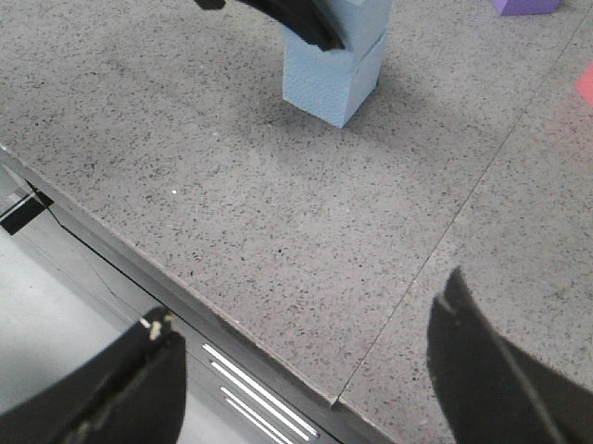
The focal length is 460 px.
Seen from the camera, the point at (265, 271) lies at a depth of 30.8 cm.
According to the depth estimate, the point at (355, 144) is 37.2 cm from the camera.
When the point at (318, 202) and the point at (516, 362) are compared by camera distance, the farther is the point at (318, 202).
